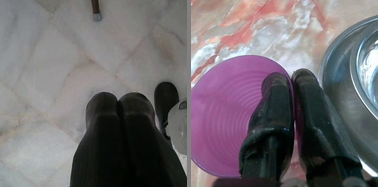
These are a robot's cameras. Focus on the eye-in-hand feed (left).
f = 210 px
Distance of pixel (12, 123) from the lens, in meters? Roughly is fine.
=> About 0.71 m.
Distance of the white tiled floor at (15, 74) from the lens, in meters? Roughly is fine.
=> About 0.69 m.
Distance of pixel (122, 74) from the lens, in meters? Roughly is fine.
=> About 0.63 m.
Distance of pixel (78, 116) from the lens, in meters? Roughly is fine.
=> About 0.66 m.
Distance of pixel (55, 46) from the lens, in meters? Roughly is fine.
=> About 0.66 m.
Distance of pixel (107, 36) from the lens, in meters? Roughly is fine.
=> About 0.63 m.
